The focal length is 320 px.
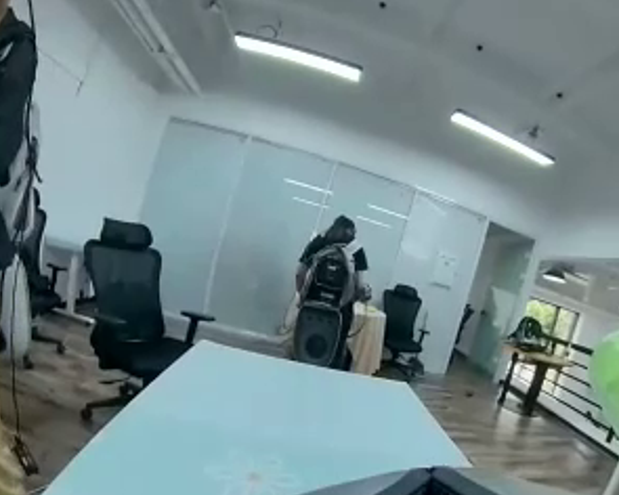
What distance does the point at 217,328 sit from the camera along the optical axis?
3.833 meters

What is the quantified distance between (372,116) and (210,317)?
322.9 centimetres

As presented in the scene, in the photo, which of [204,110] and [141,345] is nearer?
[141,345]

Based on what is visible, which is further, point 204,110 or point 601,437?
point 204,110

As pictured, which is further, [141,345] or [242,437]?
[141,345]

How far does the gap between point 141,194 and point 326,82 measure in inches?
99.19

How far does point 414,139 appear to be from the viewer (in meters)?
3.998

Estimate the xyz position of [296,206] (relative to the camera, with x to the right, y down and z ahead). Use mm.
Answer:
(-154, -486, 3942)

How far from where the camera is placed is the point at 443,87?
350.9cm

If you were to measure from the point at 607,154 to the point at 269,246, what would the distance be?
4.479 m

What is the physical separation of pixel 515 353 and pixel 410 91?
355.2 cm

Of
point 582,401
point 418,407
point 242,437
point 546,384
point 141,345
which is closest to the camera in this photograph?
point 242,437

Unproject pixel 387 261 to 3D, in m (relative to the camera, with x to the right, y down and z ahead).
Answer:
(0.961, 0.155, 3.932)

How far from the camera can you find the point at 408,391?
1026 mm

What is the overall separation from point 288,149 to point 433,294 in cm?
258.1

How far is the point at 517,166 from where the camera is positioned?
3961 millimetres

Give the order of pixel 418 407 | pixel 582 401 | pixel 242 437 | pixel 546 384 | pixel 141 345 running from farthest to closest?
pixel 546 384, pixel 582 401, pixel 141 345, pixel 418 407, pixel 242 437

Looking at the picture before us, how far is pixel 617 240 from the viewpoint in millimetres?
2539

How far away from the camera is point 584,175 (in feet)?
11.015

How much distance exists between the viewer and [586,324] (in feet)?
11.202

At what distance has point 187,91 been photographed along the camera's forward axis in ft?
12.624

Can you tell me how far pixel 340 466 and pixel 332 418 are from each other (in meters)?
0.206

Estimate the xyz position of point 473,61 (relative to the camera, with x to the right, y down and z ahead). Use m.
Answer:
(1.565, -2.088, 2.955)
